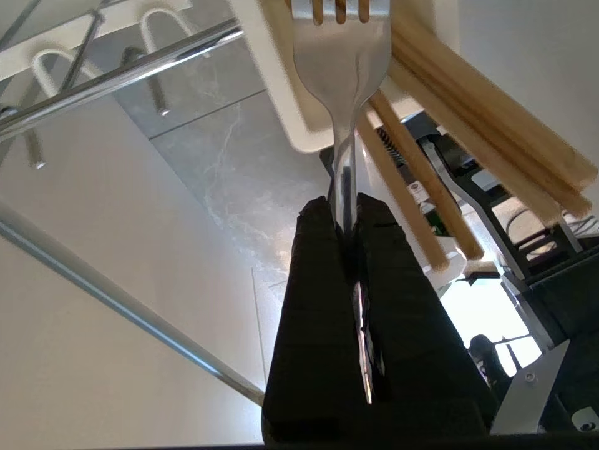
Prompt: Work out how far the silver fork @ <341, 69> is from the camera's viewpoint. (Unit: inches)
Response: 4.6 inches from the camera.

Prompt: Not the pixel distance, the real one: how far is the silver fork @ <341, 69> from the point at <244, 354>? (Unit: inches)
Response: Straight line: 28.9 inches.

Prompt: Which of these is closer to the viewer: the point at <38, 197> or the point at <244, 354>?
Response: Should be the point at <38, 197>.

Prompt: Which is farther out, the point at <577, 302> or the point at <97, 207>?
Response: The point at <97, 207> is further away.

Prompt: Is the point at <547, 155> less than 10 inches out from the lens?
Response: yes

Prompt: Based on this photo, what's the distance between the point at <516, 400> and the point at <545, 399>? (Unit: inches)
Response: Close to 1.0 inches.

